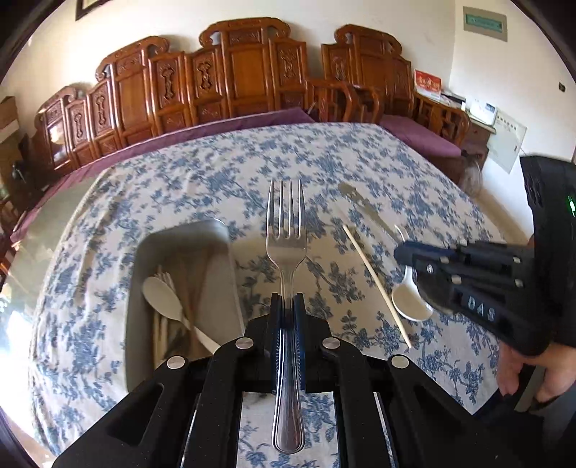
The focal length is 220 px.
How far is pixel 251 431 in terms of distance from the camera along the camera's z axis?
0.149 m

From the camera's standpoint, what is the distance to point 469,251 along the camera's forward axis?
0.140m

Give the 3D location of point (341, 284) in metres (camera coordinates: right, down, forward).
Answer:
(0.065, 0.048, 0.258)

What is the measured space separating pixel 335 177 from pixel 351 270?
0.221 meters

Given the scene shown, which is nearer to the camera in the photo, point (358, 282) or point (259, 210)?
point (358, 282)

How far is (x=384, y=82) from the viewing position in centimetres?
108.7

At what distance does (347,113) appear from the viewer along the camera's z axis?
0.724m

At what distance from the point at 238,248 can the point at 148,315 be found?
0.149m

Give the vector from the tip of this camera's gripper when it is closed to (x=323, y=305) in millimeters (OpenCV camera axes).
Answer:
(41, 33, 110)

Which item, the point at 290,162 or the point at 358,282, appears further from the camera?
the point at 290,162

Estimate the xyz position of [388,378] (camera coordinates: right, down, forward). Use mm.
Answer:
(35, 46, 60)

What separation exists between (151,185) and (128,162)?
25.4 cm

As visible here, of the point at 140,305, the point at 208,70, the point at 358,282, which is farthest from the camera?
the point at 208,70

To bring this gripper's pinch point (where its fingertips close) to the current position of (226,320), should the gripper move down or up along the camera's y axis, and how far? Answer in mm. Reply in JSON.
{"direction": "down", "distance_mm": 49}

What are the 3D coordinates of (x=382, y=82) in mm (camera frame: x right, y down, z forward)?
(635, -1085, 1089)

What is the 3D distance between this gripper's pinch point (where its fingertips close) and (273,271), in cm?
14.3

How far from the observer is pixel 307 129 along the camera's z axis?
2.002 ft

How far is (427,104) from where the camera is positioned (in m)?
1.043

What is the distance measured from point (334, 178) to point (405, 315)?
0.952 feet

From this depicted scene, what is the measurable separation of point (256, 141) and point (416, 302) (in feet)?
1.723

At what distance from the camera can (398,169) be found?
45.5cm

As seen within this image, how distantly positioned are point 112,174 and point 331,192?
62.4 centimetres

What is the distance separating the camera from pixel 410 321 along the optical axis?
0.221m

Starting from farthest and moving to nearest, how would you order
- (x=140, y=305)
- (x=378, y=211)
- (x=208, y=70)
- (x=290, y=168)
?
(x=208, y=70) > (x=290, y=168) > (x=378, y=211) > (x=140, y=305)

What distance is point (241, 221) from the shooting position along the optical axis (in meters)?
0.333

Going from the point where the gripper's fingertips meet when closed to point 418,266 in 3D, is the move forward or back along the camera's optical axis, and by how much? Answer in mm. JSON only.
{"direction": "forward", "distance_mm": 23}

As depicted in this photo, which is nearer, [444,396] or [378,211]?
[444,396]
